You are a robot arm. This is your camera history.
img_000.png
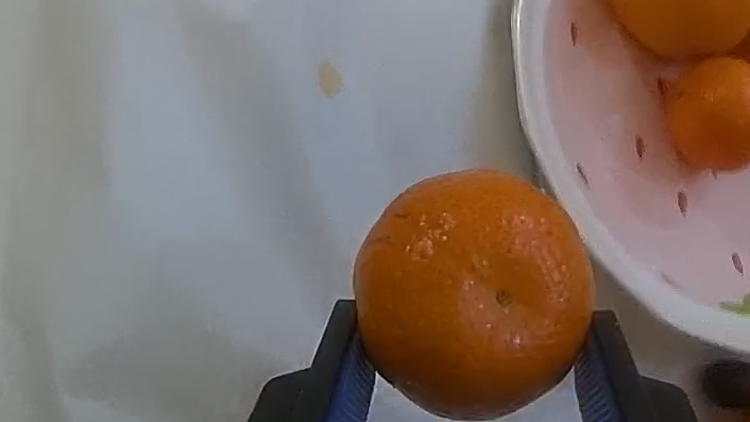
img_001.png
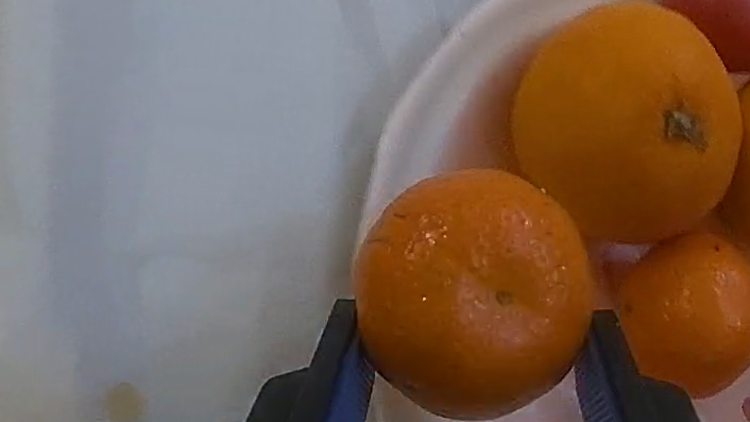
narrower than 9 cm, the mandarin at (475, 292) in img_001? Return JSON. {"estimate": true}
